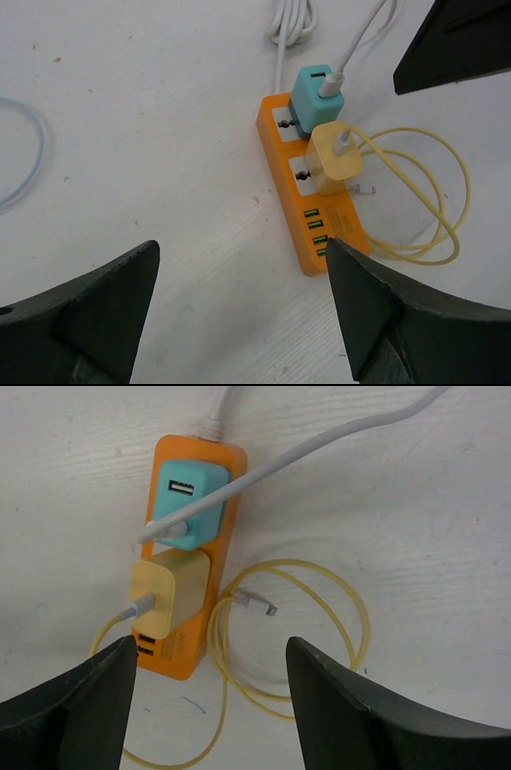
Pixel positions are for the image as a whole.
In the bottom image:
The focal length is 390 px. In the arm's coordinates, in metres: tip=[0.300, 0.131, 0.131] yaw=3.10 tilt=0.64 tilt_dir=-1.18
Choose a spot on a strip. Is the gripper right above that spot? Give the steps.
Strip: at (179, 656)
Where the gripper would land: (266, 575)
Gap right in the picture ≈ -0.053 m
Gap up in the picture ≈ -0.054 m
Picture right, in the arm's axes = (cos(yaw), sin(yaw)) = (cos(3.10), sin(3.10)) = (-0.999, 0.042)
Picture up, in the arm's axes = (-sin(yaw), cos(yaw)) = (-0.042, -0.999)
Move = gap right * picture right + gap up * picture up = -0.053 * (-0.999, 0.042) + (-0.054) * (-0.042, -0.999) = (0.055, 0.052) m
New position = tip + move = (0.300, 0.131) + (0.055, 0.052) = (0.355, 0.183) m
Length of the move = sqrt(0.055^2 + 0.052^2) = 0.076 m
Lined up (within 0.02 m)? 0.076 >= 0.02, so no
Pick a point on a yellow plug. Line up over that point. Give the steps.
Yellow plug: at (168, 594)
Where the gripper would land: (266, 575)
Gap right in the picture ≈ -0.036 m
Gap up in the picture ≈ 0.005 m (measured in the arm's xy plane; from this camera angle, the point appears below the landing spot)
Picture right, in the arm's axes = (cos(yaw), sin(yaw)) = (cos(3.10), sin(3.10)) = (-0.999, 0.042)
Picture up, in the arm's axes = (-sin(yaw), cos(yaw)) = (-0.042, -0.999)
Move = gap right * picture right + gap up * picture up = -0.036 * (-0.999, 0.042) + 0.005 * (-0.042, -0.999) = (0.036, -0.007) m
New position = tip + move = (0.300, 0.131) + (0.036, -0.007) = (0.336, 0.124) m
Length of the move = sqrt(0.036^2 + (-0.007)^2) = 0.037 m
Lined up before moving (within 0.02 m)? 0.037 >= 0.02, so no
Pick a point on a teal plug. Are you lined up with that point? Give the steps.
Teal plug: at (187, 502)
Where the gripper would land: (266, 575)
Gap right in the picture ≈ -0.024 m
Gap up in the picture ≈ 0.052 m
Picture right, in the arm's axes = (cos(yaw), sin(yaw)) = (cos(3.10), sin(3.10)) = (-0.999, 0.042)
Picture up, in the arm's axes = (-sin(yaw), cos(yaw)) = (-0.042, -0.999)
Move = gap right * picture right + gap up * picture up = -0.024 * (-0.999, 0.042) + 0.052 * (-0.042, -0.999) = (0.022, -0.053) m
New position = tip + move = (0.300, 0.131) + (0.022, -0.053) = (0.322, 0.078) m
Length of the move = sqrt(0.022^2 + (-0.053)^2) = 0.057 m
Lined up (within 0.02 m)? 0.057 >= 0.02, so no
